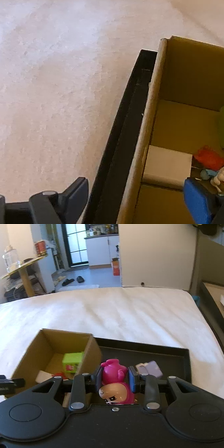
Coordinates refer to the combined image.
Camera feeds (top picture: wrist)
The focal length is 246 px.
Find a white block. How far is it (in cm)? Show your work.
Location: (168, 165)
Opposite edges: (164, 185), (171, 149)
Size in pixels = sqrt((171 - 164)^2 + (185 - 149)^2) = 37 px
Physical size ≈ 3.7 cm
Distance from the camera = focal length * physical size / size in pixels = 246 * 3.7 / 37 = 24.6 cm
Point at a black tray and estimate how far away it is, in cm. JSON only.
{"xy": [120, 114], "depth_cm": 27.6}
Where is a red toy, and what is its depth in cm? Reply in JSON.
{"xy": [209, 157], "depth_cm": 24.1}
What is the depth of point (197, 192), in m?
0.111
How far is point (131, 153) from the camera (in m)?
0.267
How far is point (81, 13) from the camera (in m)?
0.439
